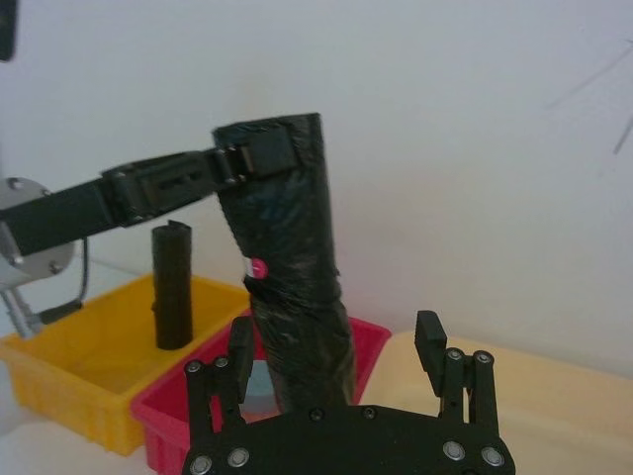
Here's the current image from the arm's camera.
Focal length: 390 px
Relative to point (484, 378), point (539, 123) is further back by 272 millimetres.
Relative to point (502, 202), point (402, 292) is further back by 72 millimetres.
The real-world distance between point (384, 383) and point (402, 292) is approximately 122 millimetres.
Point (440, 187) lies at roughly 463 millimetres from the camera.
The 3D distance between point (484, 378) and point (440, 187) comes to 354 millimetres.
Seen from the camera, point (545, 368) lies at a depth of 425 millimetres.
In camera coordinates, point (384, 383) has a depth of 451 millimetres.
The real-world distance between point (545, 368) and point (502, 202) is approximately 190 millimetres.
